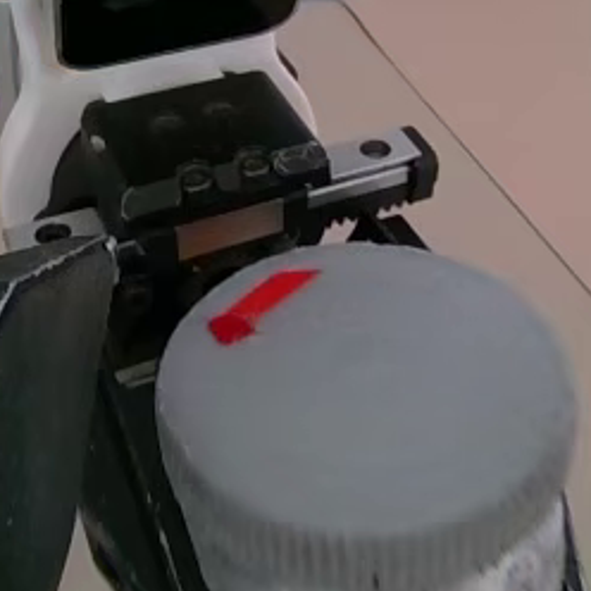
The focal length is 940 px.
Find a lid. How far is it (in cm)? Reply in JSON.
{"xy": [370, 418], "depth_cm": 10.4}
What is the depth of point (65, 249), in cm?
9.2
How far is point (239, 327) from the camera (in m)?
0.121
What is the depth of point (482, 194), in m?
0.515
